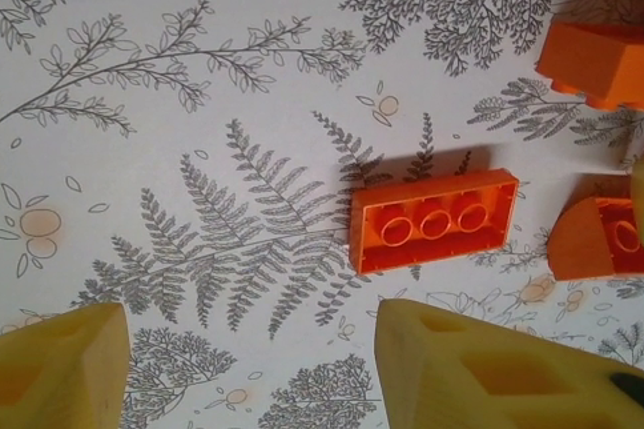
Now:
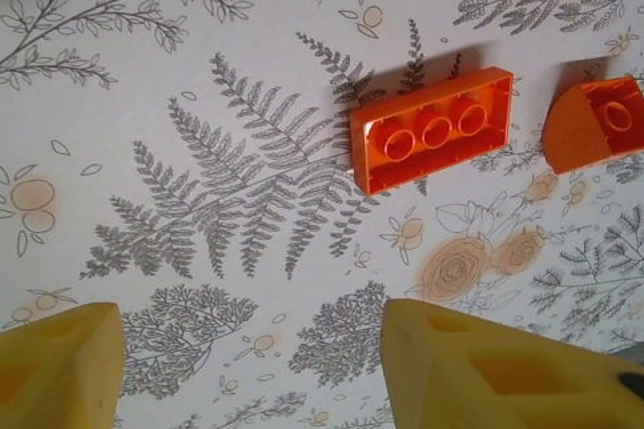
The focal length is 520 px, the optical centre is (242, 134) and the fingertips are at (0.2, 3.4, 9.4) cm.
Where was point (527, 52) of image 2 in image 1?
[538, 159]
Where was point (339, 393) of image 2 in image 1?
out of view
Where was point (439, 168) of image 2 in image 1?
[434, 258]
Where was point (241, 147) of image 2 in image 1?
[243, 208]
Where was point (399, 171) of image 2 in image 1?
[393, 255]
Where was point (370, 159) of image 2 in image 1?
[366, 239]
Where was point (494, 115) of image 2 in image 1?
[495, 216]
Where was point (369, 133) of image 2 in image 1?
[368, 215]
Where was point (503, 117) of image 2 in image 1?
[504, 220]
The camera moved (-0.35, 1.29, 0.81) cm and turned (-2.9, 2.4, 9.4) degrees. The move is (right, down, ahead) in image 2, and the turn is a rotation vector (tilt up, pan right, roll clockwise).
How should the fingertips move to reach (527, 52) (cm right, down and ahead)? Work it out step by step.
Match in image 1: (538, 159)
Lens distortion: small
Corrected for the turn = (538, 159) rotated by (2.9, -2.4, -9.4) degrees = (508, 87)
Shift in y = 87 − 52 = 35 px
Pixels from centre = 87 − 134 = -47 px
Depth = (focal length × move down − pixels from centre × move ahead) / shift = (520 × 1.29 − (-47) × 0.81) / 35 = (670.8 − (-38.07)) / 35 = 708.87 / 35 = 20.3 cm
Right of the camera = (x − centre x) × depth / focal length = (527 − 242) × 20.3 / 520 = 11.1 cm
Down from the camera = (y − centre y) × depth / focal length = (52 − 134) × 20.3 / 520 = -3.2 cm
Offset = (right, down, depth) − fingertips = (11.1, -3.2, 20.3) − (0.2, 3.4, 9.4) = (10.9, -6.6, 10.9) cm
Between the fingers? no
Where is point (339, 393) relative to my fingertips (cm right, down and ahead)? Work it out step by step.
Match in image 1: out of view, so can't triangulate
Estimated depth ≈ 26.1 cm
Right of the camera = (x − centre x) × depth / focal length = (339 − 242) × 26.1 / 520 = 4.9 cm
Down from the camera = (y − centre y) × depth / focal length = (393 − 134) × 26.1 / 520 = 13.0 cm
Offset = (right, down, depth) − fingertips = (4.9, 13.0, 26.1) − (0.2, 3.4, 9.4) = (4.7, 9.6, 16.7) cm
Between the fingers? no
